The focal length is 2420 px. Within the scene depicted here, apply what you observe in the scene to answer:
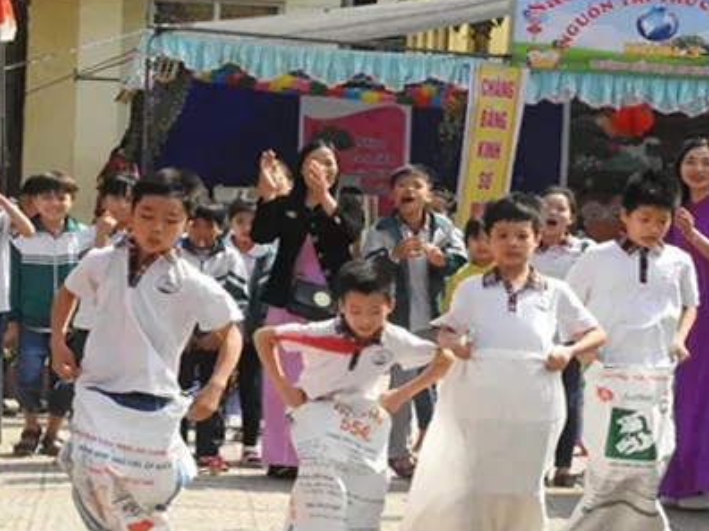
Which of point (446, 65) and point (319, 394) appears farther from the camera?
point (446, 65)

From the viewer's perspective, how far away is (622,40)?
1763cm

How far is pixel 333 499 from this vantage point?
8766 millimetres

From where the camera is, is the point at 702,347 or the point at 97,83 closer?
the point at 702,347

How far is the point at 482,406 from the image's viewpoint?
9103 millimetres

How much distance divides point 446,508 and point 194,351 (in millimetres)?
4487

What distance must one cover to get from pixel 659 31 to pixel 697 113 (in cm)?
71

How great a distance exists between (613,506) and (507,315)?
1.26 metres

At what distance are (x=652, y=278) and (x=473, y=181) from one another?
23.9ft

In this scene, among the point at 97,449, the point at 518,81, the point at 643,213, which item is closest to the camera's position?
the point at 97,449

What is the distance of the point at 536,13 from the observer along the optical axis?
1754 centimetres

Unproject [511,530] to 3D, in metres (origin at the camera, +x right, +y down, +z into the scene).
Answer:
(0.59, 1.00, 9.10)

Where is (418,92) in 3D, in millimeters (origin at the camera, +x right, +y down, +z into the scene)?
(504, -1375, 19204)

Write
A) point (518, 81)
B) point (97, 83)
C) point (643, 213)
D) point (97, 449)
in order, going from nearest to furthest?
point (97, 449) → point (643, 213) → point (518, 81) → point (97, 83)

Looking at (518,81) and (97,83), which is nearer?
(518,81)

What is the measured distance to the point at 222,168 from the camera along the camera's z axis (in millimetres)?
20712

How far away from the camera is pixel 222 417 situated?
13768mm

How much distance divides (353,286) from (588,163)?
1217cm

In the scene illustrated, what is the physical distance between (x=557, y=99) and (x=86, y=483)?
9.91 metres

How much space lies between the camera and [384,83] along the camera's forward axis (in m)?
18.6

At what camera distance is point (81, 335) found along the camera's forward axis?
12.7 metres

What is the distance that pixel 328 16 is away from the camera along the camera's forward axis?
19435 millimetres

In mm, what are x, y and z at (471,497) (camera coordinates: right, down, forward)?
(441, 877, 9097)
